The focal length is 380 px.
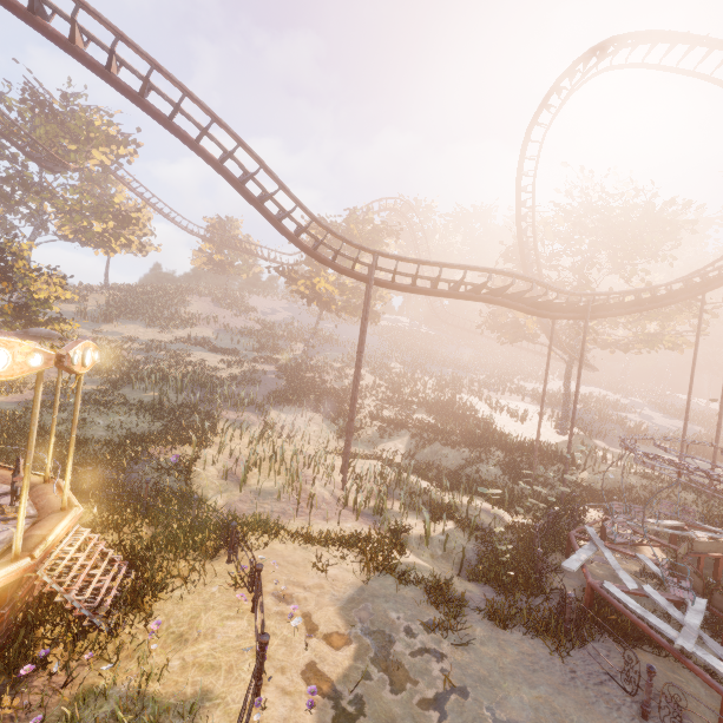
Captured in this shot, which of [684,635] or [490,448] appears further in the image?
[490,448]

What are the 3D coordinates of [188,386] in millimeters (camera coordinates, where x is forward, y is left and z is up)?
(25423, 11650, -1631)

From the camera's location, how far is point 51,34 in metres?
10.1

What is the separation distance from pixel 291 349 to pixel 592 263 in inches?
1078

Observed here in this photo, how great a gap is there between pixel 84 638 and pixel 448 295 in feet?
47.8

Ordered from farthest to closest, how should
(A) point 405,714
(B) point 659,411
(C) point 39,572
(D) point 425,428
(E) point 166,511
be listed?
(B) point 659,411, (D) point 425,428, (E) point 166,511, (C) point 39,572, (A) point 405,714

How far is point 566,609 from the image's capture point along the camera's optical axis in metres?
8.71

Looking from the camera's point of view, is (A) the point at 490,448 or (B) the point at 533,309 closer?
(B) the point at 533,309

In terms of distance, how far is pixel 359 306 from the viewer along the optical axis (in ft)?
115

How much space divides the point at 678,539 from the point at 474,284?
13249mm

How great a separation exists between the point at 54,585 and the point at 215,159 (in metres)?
12.5

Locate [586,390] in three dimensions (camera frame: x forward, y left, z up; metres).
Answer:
(52.18, -31.17, -4.02)

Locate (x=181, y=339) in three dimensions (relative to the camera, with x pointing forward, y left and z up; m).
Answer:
(38.42, 18.36, 2.33)

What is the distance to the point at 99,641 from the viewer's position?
23.3 feet

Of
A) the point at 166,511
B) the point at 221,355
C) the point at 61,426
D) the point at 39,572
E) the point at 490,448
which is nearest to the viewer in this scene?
the point at 39,572

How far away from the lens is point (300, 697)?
20.5ft

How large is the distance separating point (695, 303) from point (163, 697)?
33.8 meters

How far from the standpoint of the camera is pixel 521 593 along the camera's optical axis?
377 inches

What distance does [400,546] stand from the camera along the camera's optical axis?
37.6ft

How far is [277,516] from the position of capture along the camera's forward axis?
12.8 metres

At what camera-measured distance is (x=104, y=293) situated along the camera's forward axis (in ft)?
148

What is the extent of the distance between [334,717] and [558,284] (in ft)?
101

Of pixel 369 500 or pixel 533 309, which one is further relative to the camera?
pixel 533 309
